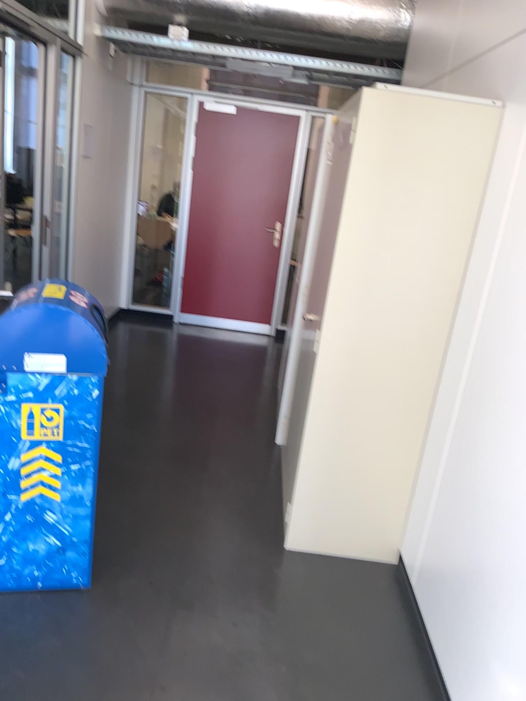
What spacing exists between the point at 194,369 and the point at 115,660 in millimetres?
2860

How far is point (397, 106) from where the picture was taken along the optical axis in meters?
2.07

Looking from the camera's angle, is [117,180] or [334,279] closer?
[334,279]

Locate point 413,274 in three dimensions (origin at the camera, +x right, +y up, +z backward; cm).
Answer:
(57, 29, -224)

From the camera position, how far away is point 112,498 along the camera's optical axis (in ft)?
9.07

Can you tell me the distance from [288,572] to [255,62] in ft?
11.2

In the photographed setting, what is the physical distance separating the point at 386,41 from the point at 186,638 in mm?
3791

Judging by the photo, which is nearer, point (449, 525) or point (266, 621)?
point (449, 525)

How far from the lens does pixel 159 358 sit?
472 centimetres

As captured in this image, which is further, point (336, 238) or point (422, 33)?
point (422, 33)

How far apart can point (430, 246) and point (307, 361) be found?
70 centimetres

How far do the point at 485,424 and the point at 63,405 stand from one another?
4.48ft

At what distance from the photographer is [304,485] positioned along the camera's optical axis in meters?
2.50

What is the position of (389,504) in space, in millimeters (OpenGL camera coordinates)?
(541, -674, -2529)

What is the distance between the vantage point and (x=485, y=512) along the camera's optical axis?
1740 mm

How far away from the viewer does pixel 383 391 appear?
2381 millimetres

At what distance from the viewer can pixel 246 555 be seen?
249cm

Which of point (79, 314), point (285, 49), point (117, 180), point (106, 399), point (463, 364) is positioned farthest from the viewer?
point (117, 180)

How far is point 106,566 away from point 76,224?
8.98 feet

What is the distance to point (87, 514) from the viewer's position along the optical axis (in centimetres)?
210

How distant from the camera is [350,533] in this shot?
101 inches

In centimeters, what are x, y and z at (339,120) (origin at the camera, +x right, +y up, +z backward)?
(31, 93, -238)

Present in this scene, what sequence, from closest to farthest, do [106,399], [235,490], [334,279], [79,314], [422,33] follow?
[79,314] → [334,279] → [235,490] → [422,33] → [106,399]
